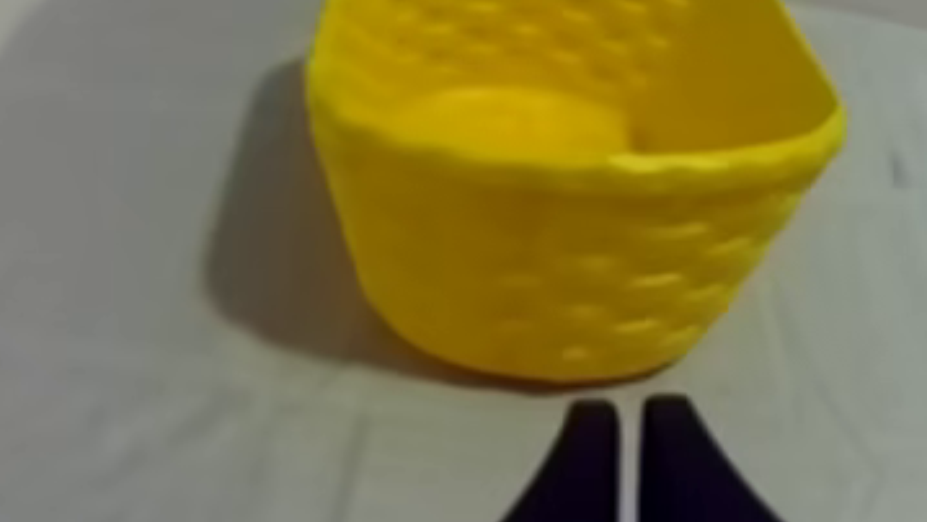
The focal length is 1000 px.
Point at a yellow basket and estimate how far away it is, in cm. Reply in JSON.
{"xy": [577, 117], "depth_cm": 52.8}
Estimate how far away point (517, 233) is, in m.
0.316
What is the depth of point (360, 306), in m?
0.400
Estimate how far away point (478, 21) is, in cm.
50.9
